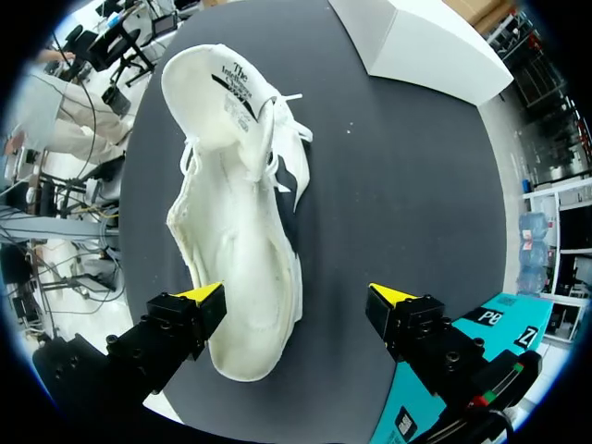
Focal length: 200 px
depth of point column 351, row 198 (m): 0.22
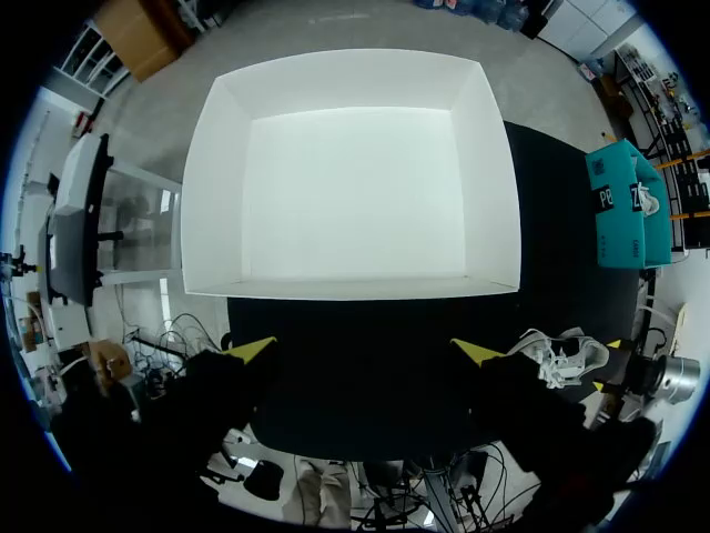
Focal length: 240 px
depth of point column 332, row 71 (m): 0.26
